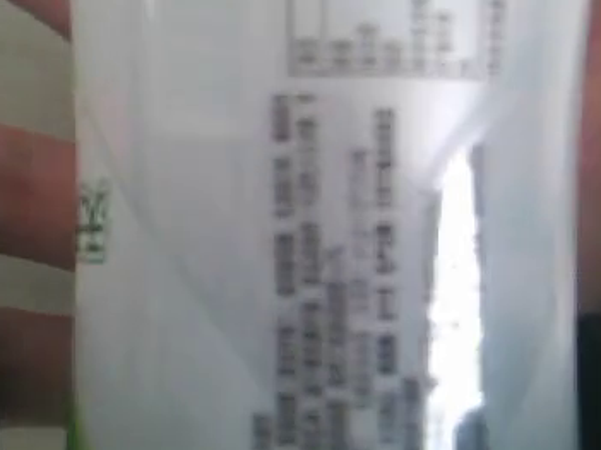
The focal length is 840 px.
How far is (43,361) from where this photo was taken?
0.117 metres

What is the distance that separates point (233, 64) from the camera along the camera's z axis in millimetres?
73

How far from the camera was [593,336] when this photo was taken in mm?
106

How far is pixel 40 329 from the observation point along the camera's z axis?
0.118 metres

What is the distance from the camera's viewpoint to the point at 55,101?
0.571ft

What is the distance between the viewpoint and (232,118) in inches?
2.89

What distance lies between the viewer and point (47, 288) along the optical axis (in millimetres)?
177
